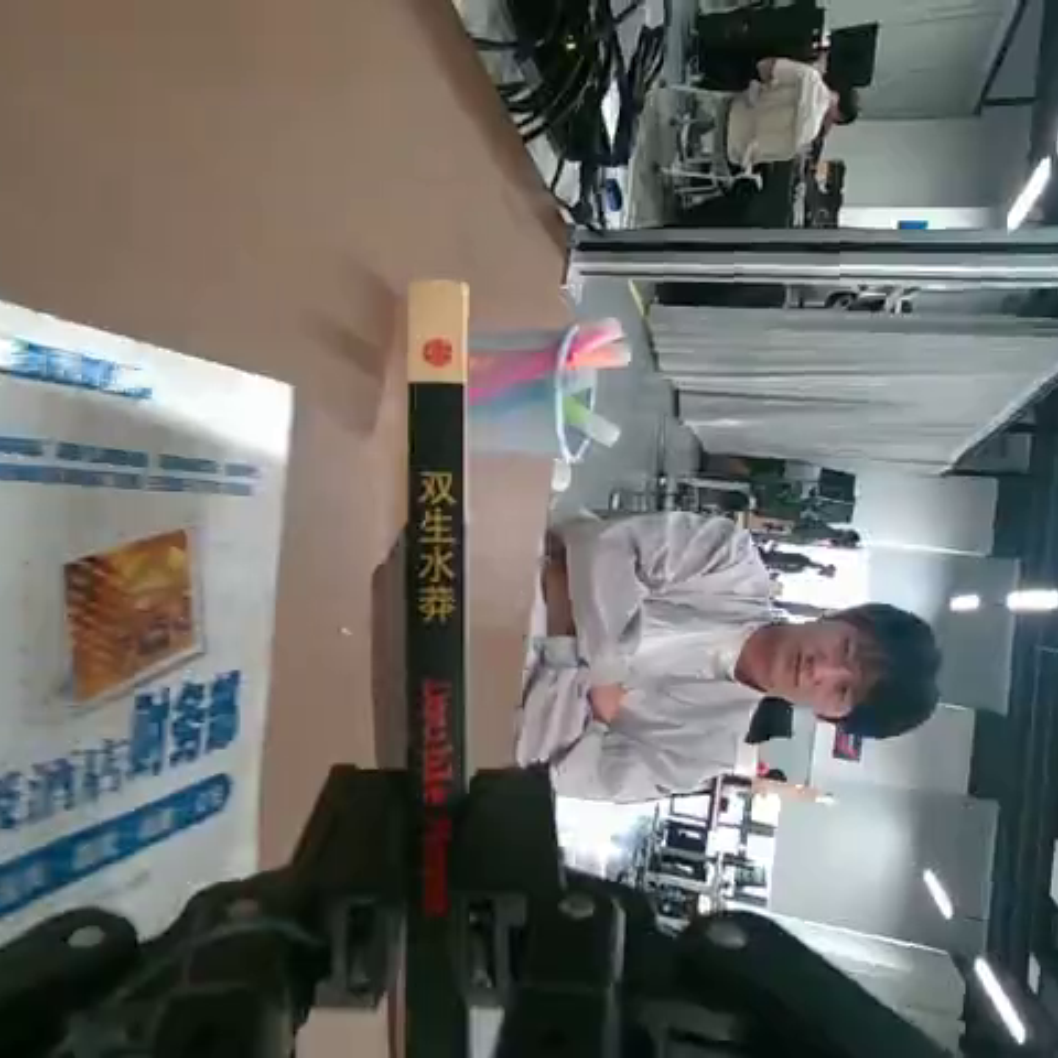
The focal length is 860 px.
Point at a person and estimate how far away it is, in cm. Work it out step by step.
Position in the image: (666, 640)
Edge pixels: (727, 519), (727, 770)
Apparent span = 770 - 519 = 251 px
Real span: about 40.5 cm
Depth = focal length * real span / apparent span = 860 * 40.5 / 251 = 138.8 cm
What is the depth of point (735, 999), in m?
0.091
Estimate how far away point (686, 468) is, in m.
6.522
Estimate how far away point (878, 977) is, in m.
5.948
